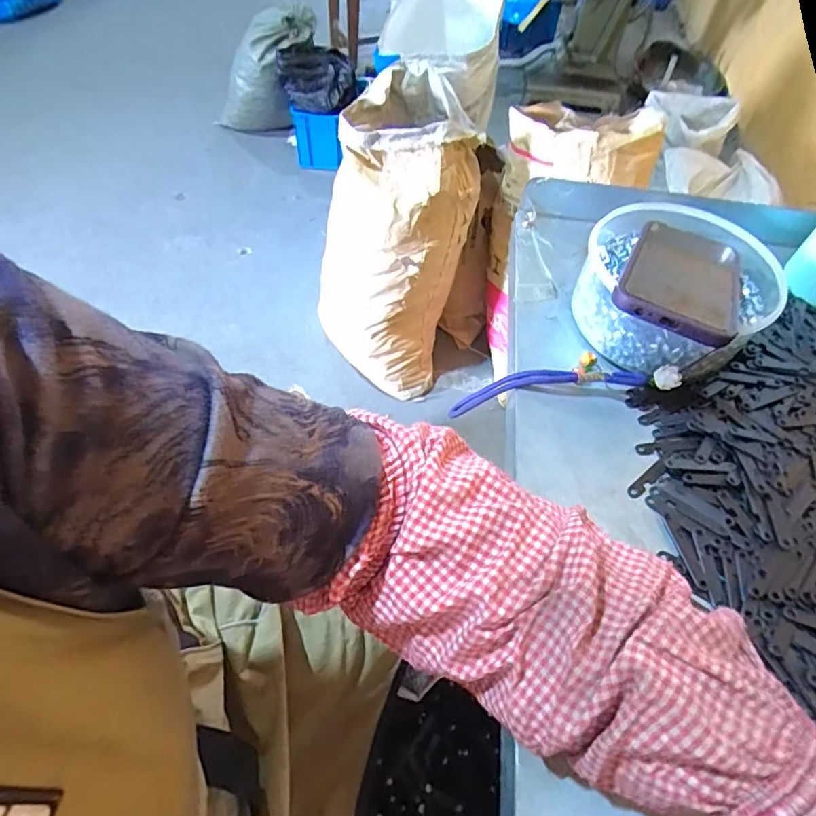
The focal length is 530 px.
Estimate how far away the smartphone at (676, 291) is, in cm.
40.2
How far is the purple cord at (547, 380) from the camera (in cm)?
41.6
